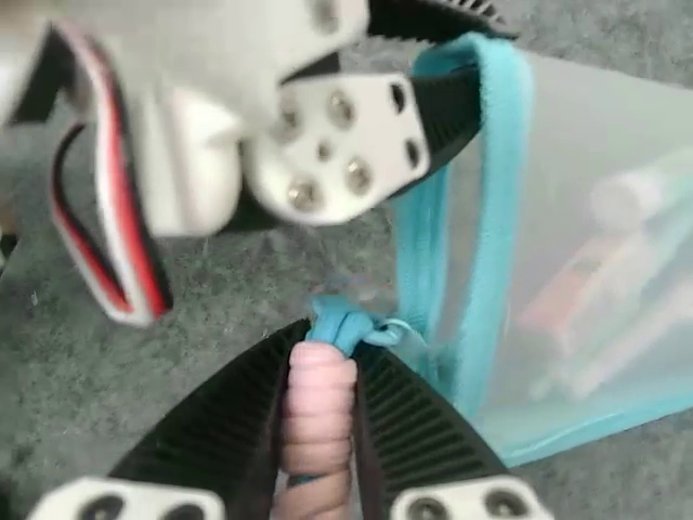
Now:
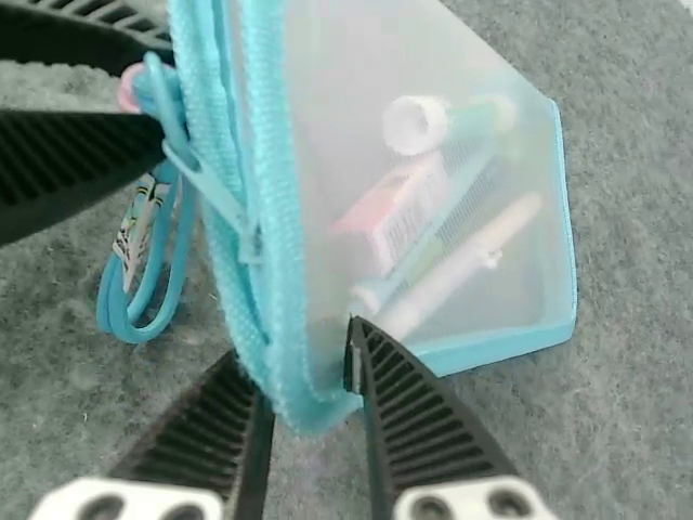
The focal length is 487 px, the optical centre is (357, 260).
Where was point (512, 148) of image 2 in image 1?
out of view
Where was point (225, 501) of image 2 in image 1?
on the gripper
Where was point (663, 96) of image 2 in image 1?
out of view
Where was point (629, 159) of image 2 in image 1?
out of view
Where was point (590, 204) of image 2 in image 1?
out of view
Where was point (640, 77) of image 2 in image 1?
out of view
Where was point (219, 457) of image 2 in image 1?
on the gripper
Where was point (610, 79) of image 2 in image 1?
out of view
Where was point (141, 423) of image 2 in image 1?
hidden
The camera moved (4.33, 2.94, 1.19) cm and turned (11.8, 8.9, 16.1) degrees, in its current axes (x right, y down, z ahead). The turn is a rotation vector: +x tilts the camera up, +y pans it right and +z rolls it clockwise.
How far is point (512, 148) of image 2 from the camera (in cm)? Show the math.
In image 1: out of view, so can't triangulate
Estimated depth: about 24.0 cm
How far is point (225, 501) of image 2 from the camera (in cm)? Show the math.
In image 1: it moves with the camera, so can't triangulate
Estimated depth: about 7.5 cm
